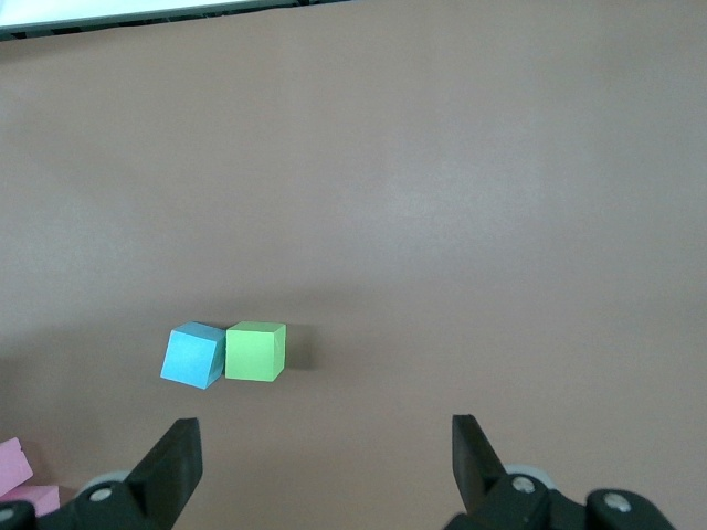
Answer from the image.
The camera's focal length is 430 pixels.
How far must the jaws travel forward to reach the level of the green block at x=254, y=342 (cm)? 34.5 centimetres
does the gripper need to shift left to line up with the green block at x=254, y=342 Yes
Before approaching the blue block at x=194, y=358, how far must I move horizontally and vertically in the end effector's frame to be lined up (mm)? 182 millimetres to the left, 93 millimetres down
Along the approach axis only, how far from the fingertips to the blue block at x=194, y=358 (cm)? 34.9 centimetres
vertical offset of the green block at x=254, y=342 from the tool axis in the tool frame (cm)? 7.2 centimetres down
